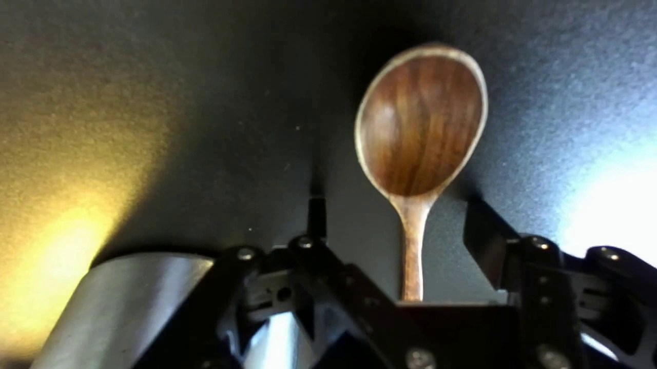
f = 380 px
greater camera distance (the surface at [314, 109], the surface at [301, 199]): the surface at [301, 199]
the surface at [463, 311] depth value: 94 mm
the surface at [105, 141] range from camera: 144 mm
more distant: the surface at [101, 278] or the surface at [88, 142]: the surface at [101, 278]
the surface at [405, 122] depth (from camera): 124 mm
